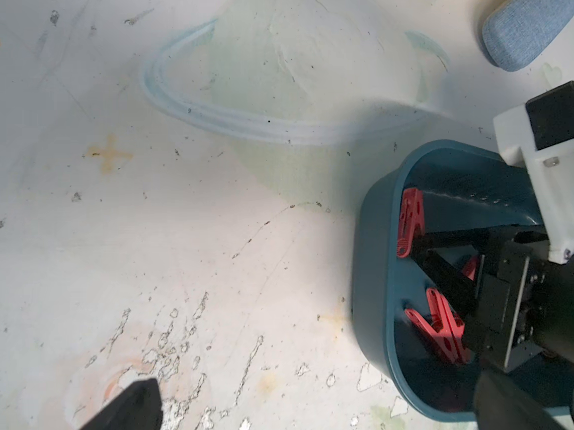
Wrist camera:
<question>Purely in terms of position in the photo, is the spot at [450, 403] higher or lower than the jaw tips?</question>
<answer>lower</answer>
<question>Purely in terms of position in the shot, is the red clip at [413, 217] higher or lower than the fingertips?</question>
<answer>higher</answer>
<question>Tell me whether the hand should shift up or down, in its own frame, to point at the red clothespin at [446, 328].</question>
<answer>down</answer>
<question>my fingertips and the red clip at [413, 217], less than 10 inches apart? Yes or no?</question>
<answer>yes</answer>
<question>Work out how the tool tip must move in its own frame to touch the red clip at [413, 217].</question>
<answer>right: 3.0 inches / down: 2.1 inches / forward: 6.7 inches</answer>
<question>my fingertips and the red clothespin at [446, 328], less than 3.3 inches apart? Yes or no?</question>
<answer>no</answer>
